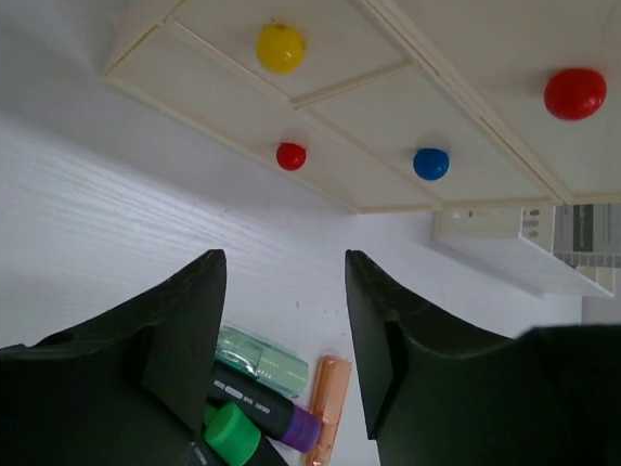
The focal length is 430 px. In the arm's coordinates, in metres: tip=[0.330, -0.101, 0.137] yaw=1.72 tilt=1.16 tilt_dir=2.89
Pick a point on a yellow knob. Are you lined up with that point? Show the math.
Yellow knob: pixel (280, 49)
Spot straight below the gripper: (140, 260)
Error right in the picture ≈ 0.002 m
Error up in the picture ≈ 0.080 m
Picture right, in the arm's axes = (cos(yaw), sin(yaw)) = (cos(1.72), sin(1.72)) = (-0.149, 0.989)
Picture up, in the arm's axes = (-sin(yaw), cos(yaw)) = (-0.989, -0.149)
Move = error right × picture right + error up × picture up = 0.002 × (-0.149, 0.989) + 0.080 × (-0.989, -0.149) = (-0.079, -0.010) m
New position = tip + move = (0.330, -0.101) + (-0.079, -0.010) = (0.251, -0.111) m
Distance to move = √((-0.079)² + (-0.010)²) = 0.080 m
Lined up (within 0.02 m)? 0.080 ≥ 0.02, so no
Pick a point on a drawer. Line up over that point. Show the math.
Drawer: pixel (167, 73)
Spot straight below the gripper: (140, 260)
Error right in the picture ≈ -0.009 m (measured parallel to the ground, though from here the point appears right of the landing spot)
Error up in the picture ≈ 0.093 m
Picture right, in the arm's axes = (cos(yaw), sin(yaw)) = (cos(1.72), sin(1.72)) = (-0.149, 0.989)
Picture up, in the arm's axes = (-sin(yaw), cos(yaw)) = (-0.989, -0.149)
Move = error right × picture right + error up × picture up = -0.009 × (-0.149, 0.989) + 0.093 × (-0.989, -0.149) = (-0.091, -0.023) m
New position = tip + move = (0.330, -0.101) + (-0.091, -0.023) = (0.239, -0.124) m
Distance to move = √((-0.091)² + (-0.023)²) = 0.094 m
Lined up already (within 0.02 m)? 0.094 ≥ 0.02, so no
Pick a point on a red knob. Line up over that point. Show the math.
Red knob: pixel (573, 92)
Spot straight below the gripper: (140, 260)
Error right in the picture ≈ 0.070 m
Error up in the picture ≈ 0.057 m
Picture right, in the arm's axes = (cos(yaw), sin(yaw)) = (cos(1.72), sin(1.72)) = (-0.149, 0.989)
Picture up, in the arm's axes = (-sin(yaw), cos(yaw)) = (-0.989, -0.149)
Move = error right × picture right + error up × picture up = 0.070 × (-0.149, 0.989) + 0.057 × (-0.989, -0.149) = (-0.067, 0.061) m
New position = tip + move = (0.330, -0.101) + (-0.067, 0.061) = (0.263, -0.040) m
Distance to move = √((-0.067)² + 0.061²) = 0.091 m
Lined up already (within 0.02 m)? 0.091 ≥ 0.02, so no
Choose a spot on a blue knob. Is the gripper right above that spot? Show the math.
Blue knob: pixel (431, 162)
Spot straight below the gripper: (140, 260)
Error right in the picture ≈ 0.107 m
Error up in the picture ≈ 0.052 m
Picture right, in the arm's axes = (cos(yaw), sin(yaw)) = (cos(1.72), sin(1.72)) = (-0.149, 0.989)
Picture up, in the arm's axes = (-sin(yaw), cos(yaw)) = (-0.989, -0.149)
Move = error right × picture right + error up × picture up = 0.107 × (-0.149, 0.989) + 0.052 × (-0.989, -0.149) = (-0.067, 0.098) m
New position = tip + move = (0.330, -0.101) + (-0.067, 0.098) = (0.263, -0.003) m
Distance to move = √((-0.067)² + 0.098²) = 0.119 m
Lined up (within 0.02 m)? 0.119 ≥ 0.02, so no
